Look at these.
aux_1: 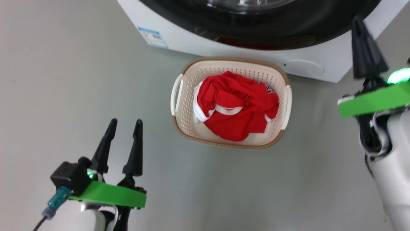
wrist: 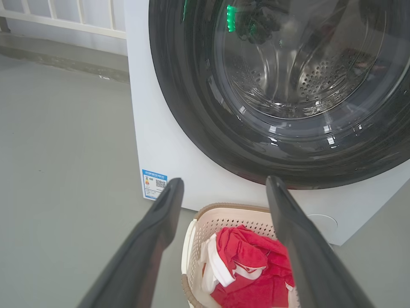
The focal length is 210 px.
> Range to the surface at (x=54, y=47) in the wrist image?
128.5 cm
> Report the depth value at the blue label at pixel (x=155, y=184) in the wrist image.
58.3 cm
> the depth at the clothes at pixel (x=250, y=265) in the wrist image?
43.0 cm
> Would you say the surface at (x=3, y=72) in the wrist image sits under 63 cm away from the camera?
no
